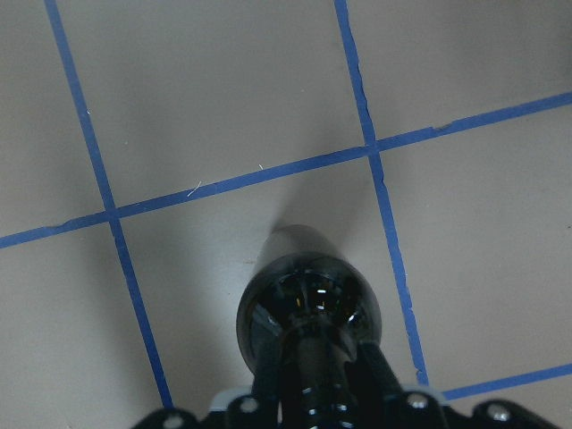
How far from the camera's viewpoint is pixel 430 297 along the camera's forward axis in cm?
37.4

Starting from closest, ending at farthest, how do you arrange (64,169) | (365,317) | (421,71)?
(365,317) → (421,71) → (64,169)

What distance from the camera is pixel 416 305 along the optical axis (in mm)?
376

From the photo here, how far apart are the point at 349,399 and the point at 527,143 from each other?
1.045 ft

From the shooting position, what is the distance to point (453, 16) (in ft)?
1.13

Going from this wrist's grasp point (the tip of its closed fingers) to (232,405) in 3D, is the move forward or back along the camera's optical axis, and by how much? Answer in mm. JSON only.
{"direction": "back", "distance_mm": 48}

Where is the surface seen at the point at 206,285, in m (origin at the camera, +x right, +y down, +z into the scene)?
(-0.078, 0.068, 0.382)

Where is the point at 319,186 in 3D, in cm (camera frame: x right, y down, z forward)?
(2.5, -2.3, 36.6)

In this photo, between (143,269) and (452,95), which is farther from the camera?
(143,269)

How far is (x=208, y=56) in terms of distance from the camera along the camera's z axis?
0.36 meters

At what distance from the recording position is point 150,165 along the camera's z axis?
371mm

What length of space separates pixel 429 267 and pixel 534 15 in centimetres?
22.9

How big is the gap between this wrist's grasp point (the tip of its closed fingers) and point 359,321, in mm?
41

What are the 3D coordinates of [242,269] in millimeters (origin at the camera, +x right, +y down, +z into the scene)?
(-45, 53, 379)

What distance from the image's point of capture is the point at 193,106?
0.36m

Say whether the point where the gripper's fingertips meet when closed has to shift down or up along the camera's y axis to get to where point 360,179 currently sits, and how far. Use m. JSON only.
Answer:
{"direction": "up", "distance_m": 0.089}

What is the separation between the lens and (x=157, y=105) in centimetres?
36.4

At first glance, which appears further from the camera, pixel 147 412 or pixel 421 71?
pixel 147 412

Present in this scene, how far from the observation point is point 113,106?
36.6cm

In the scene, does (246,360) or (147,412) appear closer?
(246,360)

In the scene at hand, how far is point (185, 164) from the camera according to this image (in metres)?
0.37

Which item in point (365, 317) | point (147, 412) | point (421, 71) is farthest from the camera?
point (147, 412)

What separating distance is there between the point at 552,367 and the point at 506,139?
0.702 feet

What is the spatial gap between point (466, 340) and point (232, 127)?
28.6cm

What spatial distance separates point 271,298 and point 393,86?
0.774 ft

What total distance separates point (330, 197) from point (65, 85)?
0.26 m

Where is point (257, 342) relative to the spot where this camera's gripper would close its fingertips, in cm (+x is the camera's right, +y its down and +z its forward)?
(-2.7, 0.3, 3.8)
